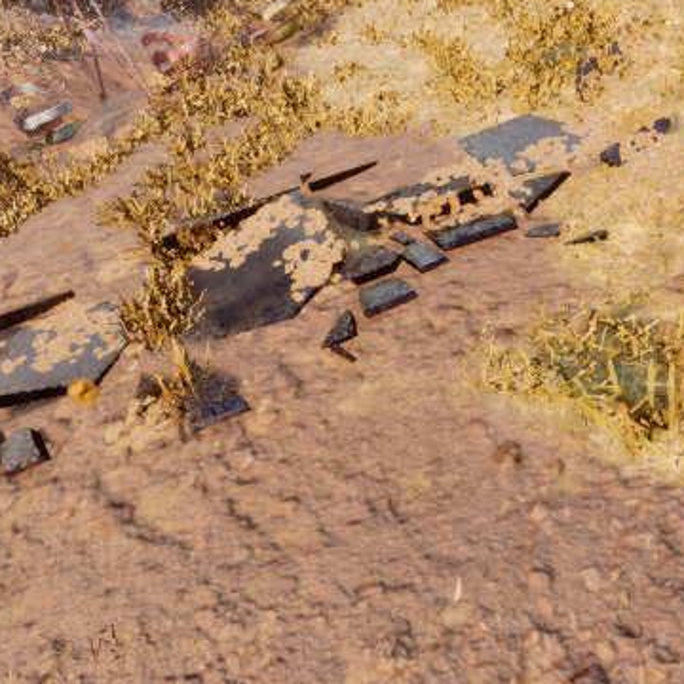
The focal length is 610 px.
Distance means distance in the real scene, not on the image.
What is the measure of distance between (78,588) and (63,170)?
33.0ft

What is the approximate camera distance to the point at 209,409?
672 centimetres

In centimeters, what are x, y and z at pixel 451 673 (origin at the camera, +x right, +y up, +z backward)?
(73, -211, -398)

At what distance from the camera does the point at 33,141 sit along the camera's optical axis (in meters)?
15.9

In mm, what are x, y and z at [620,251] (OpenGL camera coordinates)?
(3271, 1064, -6646)

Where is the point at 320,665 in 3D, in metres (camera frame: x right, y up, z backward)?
(-0.10, -2.16, -4.31)

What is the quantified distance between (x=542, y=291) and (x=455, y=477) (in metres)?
2.53

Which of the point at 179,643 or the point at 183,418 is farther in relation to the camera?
the point at 183,418

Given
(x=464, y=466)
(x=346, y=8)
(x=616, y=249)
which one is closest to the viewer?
(x=464, y=466)

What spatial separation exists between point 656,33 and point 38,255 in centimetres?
1102

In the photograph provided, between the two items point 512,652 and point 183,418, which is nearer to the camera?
point 512,652

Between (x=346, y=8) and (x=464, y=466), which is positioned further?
(x=346, y=8)

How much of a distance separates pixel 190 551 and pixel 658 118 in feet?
27.0

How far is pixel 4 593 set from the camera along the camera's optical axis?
606 cm

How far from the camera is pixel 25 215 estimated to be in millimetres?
11911

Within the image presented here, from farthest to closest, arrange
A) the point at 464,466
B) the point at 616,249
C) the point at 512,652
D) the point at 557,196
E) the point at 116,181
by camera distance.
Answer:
the point at 116,181 → the point at 557,196 → the point at 616,249 → the point at 464,466 → the point at 512,652

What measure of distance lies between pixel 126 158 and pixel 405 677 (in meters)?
11.6

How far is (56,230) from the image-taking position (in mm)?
11293

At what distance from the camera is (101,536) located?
6144 mm

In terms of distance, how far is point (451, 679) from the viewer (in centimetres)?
396

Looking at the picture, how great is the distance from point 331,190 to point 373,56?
19.4 feet

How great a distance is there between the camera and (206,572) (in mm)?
5201

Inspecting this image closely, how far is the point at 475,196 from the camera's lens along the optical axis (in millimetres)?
8209
